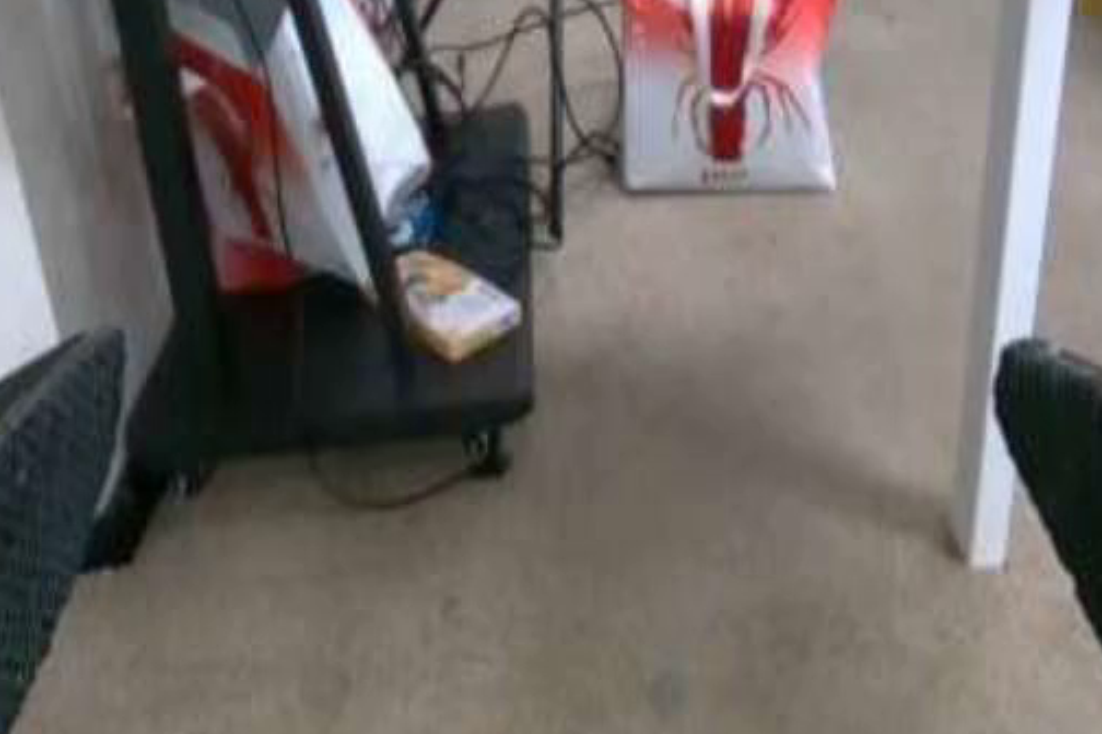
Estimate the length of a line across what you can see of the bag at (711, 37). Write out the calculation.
True span ≈ 25.8 cm
Opposite edges: (624, 37), (825, 37)
Span in pixels = 825 - 624 = 201 px
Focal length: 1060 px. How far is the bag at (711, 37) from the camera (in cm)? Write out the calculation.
Depth = focal length × true span / span in pixels = 1060 × 25.8 / 201 = 136.1 cm
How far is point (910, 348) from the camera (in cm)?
113.0
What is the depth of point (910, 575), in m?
0.880
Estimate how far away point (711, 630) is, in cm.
86.8
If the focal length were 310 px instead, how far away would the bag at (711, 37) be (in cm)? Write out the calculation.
Depth = focal length × true span / span in pixels = 310 × 25.8 / 201 = 39.8 cm
